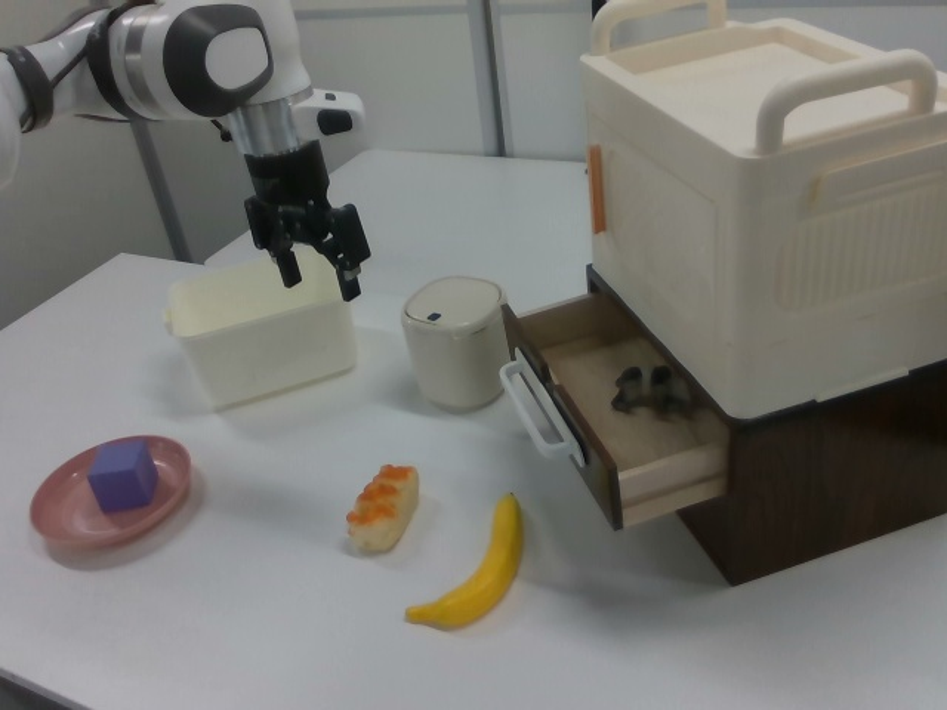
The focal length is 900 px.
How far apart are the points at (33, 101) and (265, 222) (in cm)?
28.0
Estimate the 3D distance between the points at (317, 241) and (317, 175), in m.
0.066
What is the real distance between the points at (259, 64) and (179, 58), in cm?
7.5
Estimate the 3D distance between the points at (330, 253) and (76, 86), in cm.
27.3
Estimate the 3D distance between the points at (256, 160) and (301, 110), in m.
0.075
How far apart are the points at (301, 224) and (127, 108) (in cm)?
19.7
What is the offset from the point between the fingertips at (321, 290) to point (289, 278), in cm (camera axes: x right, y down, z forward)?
-3.9, -1.4, 1.7
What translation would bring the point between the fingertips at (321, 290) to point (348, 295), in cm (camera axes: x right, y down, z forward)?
3.4, 0.7, -3.7
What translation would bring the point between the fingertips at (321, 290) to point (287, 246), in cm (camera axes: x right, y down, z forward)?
-3.9, -4.9, 0.9
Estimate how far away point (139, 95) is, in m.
0.752
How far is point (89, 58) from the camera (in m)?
0.760
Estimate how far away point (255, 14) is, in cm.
78.1
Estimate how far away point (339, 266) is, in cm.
91.3
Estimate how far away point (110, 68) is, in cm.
75.1
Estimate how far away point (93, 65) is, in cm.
75.9
